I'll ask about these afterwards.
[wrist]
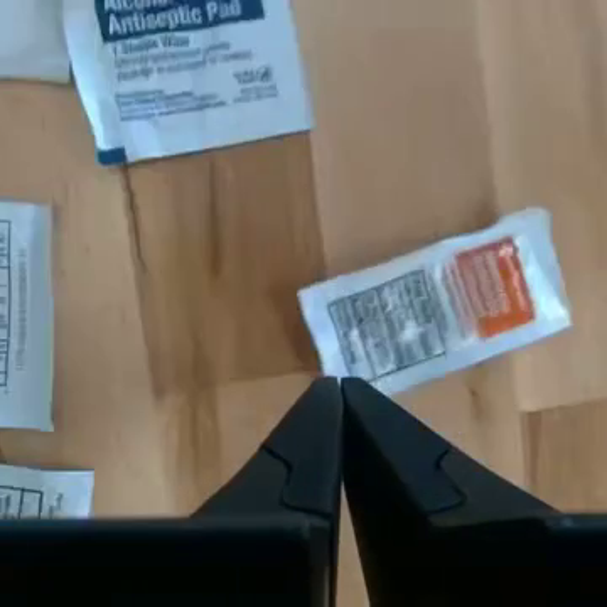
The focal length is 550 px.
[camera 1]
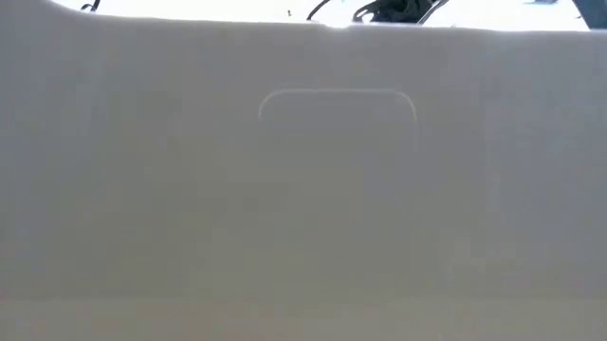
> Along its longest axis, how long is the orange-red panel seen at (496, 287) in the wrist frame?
~0.022 m
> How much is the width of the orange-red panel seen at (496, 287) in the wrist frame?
~0.015 m
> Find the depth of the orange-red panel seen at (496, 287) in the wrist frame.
~0.133 m
